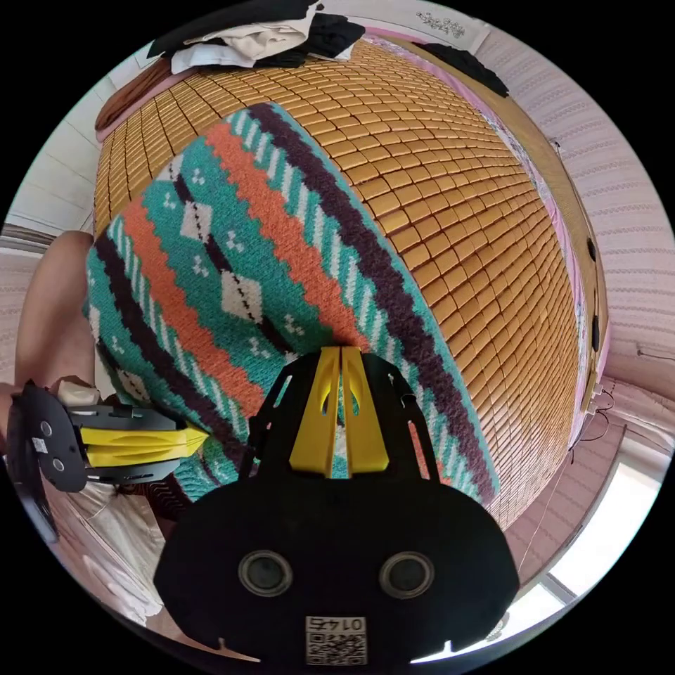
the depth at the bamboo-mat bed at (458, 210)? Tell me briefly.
Roughly 0.190 meters from the viewpoint.
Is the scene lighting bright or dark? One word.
Bright
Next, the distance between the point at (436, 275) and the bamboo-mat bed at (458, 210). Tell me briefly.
Roughly 0.105 meters.
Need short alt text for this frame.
Grippers handling a patterned knit on a bed
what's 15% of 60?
9
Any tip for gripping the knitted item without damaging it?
Pinch a fold of the fabric gently and lift slowly so the yarn doesn't snag or stretch.
